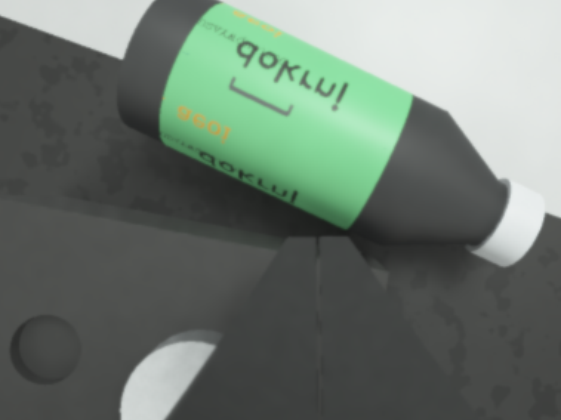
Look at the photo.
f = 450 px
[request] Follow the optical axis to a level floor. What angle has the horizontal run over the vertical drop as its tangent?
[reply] Around 3 deg
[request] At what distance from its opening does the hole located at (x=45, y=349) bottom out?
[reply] Around 5 millimeters
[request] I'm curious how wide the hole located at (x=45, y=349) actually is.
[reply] Around 22 millimeters
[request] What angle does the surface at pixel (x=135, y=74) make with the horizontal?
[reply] Around 25 deg
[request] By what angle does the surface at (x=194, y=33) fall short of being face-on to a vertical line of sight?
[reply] Around 17 deg
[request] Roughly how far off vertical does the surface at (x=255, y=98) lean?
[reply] Around 85 deg
